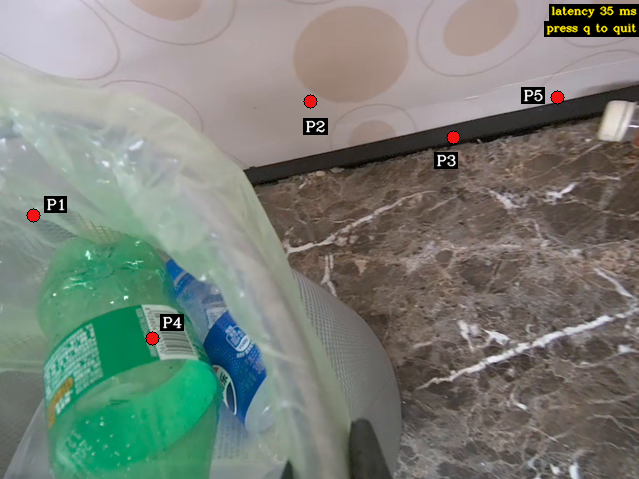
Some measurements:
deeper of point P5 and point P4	point P5
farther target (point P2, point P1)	point P2
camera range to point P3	377 millimetres
